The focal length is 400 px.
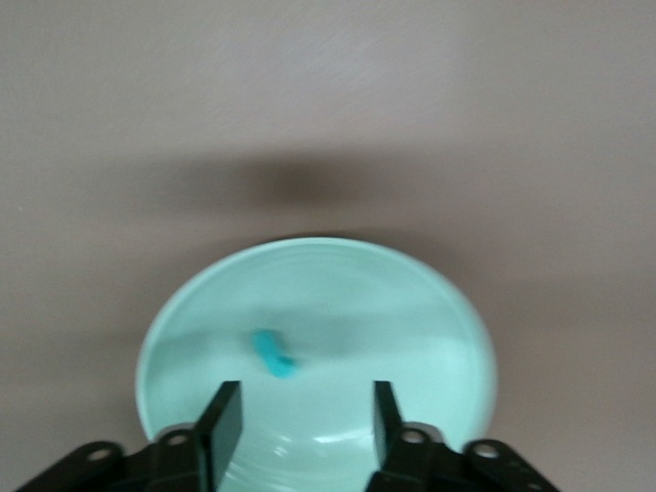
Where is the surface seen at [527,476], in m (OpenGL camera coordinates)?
(0.047, -0.055, -0.095)

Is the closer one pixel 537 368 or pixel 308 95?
pixel 308 95

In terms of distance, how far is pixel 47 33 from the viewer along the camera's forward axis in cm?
18.5

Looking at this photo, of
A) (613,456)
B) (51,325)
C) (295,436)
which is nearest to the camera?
(51,325)

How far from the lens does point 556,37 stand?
20.0 centimetres

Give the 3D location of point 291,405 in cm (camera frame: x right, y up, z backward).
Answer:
(-2.5, -9.8, -25.0)

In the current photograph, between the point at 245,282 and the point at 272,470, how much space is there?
13.7 cm

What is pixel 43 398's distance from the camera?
24.4 centimetres

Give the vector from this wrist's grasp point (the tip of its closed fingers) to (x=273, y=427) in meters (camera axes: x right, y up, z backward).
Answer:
(-0.027, -0.052, -0.090)

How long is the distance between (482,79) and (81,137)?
0.680 ft

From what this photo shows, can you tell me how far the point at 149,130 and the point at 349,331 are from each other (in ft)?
0.506

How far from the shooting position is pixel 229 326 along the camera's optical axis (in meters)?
0.229

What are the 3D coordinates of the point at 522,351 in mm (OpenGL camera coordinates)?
(124, -65, -257)

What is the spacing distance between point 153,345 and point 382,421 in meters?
0.142

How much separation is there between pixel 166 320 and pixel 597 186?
0.825 feet

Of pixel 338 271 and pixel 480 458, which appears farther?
pixel 338 271

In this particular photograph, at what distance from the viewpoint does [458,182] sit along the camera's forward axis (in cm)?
22.0

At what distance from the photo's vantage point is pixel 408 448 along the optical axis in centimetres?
10.8

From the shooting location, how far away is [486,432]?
27.5 centimetres

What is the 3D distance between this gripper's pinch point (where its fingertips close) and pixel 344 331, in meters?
0.076

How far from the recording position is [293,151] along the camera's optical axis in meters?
0.209

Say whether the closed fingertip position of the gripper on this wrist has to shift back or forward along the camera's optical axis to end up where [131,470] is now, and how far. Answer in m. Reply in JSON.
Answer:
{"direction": "back", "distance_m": 0.057}

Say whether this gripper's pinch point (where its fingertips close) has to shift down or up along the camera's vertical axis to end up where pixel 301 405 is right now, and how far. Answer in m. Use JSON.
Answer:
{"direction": "down", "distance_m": 0.036}

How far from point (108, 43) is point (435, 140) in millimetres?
169

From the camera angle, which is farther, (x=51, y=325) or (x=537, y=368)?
(x=537, y=368)

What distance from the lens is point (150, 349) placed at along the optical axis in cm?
21.2

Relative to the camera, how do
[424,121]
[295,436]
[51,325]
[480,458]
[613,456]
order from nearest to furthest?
[480,458] → [424,121] → [51,325] → [295,436] → [613,456]
